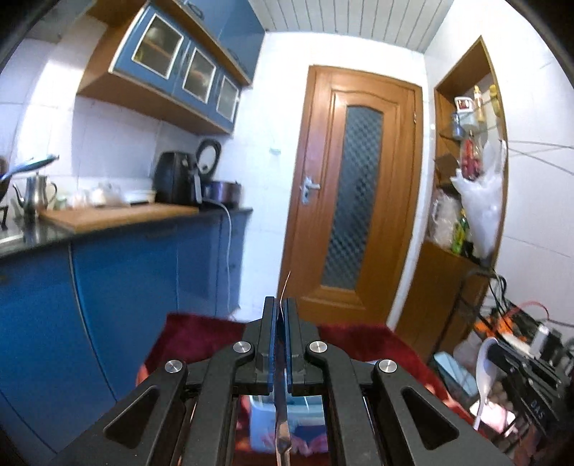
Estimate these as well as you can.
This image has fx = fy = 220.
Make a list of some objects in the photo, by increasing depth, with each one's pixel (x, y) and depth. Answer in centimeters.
- wooden door: [127, 281]; 56.3 cm
- green bottle: [460, 228]; 87.6 cm
- black air fryer: [171, 182]; 97.2 cm
- white plastic bag: [445, 213]; 101.8 cm
- wooden door: [355, 189]; 136.4 cm

